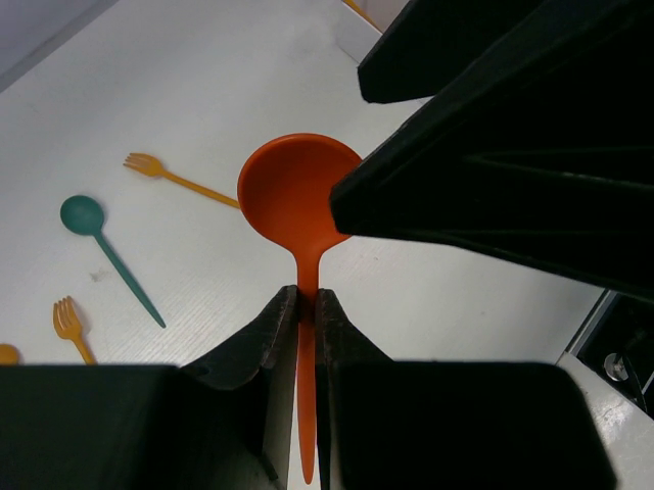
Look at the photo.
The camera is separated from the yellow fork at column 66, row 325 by 40.2 centimeters.
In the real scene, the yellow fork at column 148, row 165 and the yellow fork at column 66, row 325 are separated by 18.9 centimeters, point to point.
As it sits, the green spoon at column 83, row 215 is 1.8 centimeters tall.
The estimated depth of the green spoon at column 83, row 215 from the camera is 42.8 centimeters.
